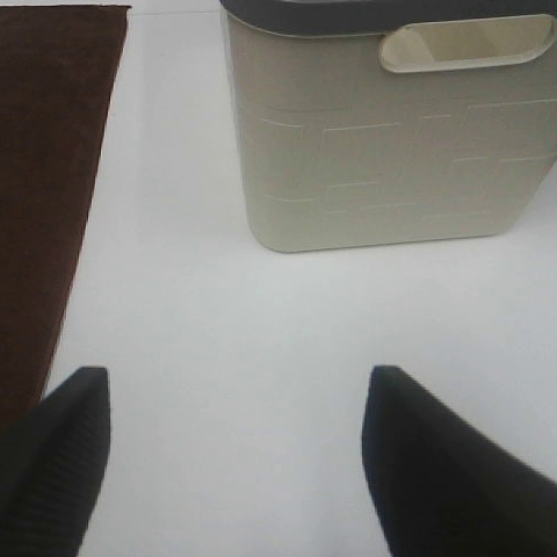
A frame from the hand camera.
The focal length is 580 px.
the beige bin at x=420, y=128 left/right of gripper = right
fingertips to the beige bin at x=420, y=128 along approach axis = 236 mm
